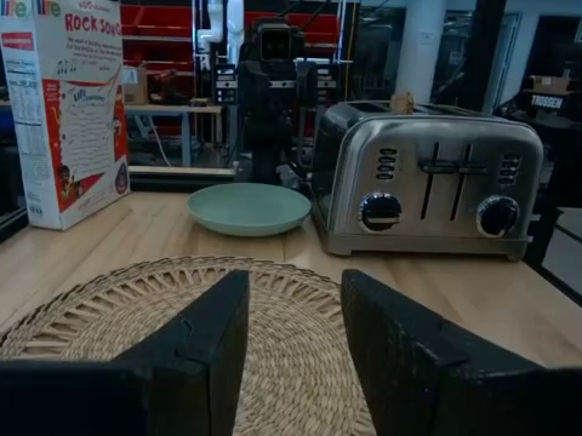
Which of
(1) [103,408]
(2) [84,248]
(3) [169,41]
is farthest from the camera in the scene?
(3) [169,41]

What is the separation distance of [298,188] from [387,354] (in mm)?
685

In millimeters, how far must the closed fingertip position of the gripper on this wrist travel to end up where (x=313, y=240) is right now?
475

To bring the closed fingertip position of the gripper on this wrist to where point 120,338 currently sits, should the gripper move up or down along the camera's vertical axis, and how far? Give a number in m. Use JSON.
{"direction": "down", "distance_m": 0.090}

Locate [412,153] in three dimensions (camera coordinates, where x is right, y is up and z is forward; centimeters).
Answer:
(14.9, 8.0, 49.2)

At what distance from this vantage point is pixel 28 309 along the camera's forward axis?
1.249 feet

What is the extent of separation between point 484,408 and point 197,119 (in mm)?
3286

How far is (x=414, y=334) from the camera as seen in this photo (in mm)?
70

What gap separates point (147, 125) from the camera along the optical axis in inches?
143.22

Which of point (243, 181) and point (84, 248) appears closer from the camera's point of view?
point (84, 248)

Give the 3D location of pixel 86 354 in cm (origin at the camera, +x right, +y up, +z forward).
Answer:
(-17.7, -11.8, 32.6)

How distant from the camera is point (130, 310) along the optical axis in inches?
15.24

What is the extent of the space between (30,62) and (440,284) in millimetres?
588

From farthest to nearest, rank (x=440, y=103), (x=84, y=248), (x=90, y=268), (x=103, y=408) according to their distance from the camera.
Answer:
(x=440, y=103), (x=84, y=248), (x=90, y=268), (x=103, y=408)

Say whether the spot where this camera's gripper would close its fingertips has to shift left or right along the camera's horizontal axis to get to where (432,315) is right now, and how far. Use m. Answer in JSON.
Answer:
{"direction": "right", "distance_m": 0.024}

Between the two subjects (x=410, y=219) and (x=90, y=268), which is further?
(x=410, y=219)

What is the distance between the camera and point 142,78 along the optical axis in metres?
2.61

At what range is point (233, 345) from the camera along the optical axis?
0.08m

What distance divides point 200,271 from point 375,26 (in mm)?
5828

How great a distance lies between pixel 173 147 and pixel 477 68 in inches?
131.97

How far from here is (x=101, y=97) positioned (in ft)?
1.93

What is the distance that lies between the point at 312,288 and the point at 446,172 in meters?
0.22

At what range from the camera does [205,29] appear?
2677 mm

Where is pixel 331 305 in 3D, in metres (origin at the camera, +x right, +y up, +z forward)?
(0.043, -0.095, 0.426)

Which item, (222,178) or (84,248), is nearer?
(84,248)

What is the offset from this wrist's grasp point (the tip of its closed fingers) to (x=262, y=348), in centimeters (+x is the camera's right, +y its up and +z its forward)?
(-2.9, -9.7, 24.1)

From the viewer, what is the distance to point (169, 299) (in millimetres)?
411
